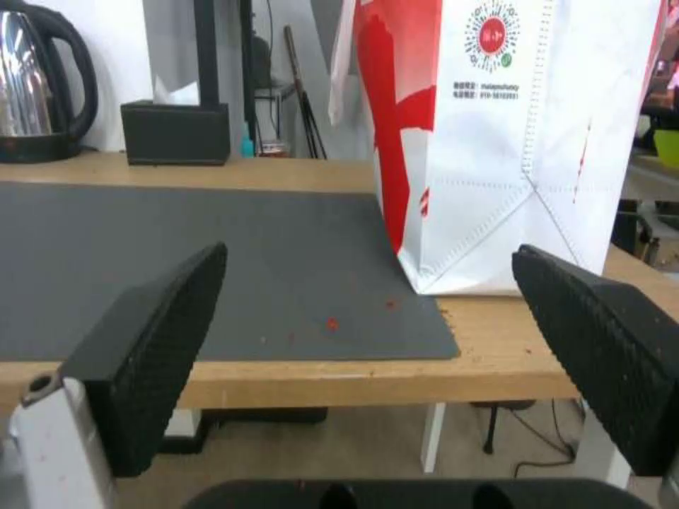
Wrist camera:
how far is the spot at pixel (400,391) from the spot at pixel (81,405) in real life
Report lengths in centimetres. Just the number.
23.3
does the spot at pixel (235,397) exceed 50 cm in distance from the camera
no
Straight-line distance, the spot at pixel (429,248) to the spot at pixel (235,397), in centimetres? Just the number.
20.8
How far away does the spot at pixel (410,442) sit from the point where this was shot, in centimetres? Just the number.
128.2
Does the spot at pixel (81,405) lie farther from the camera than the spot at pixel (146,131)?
no
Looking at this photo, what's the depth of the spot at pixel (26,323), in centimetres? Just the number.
28.4
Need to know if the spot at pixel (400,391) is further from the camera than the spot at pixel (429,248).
no
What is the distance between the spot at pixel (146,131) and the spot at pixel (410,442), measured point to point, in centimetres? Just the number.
113.7
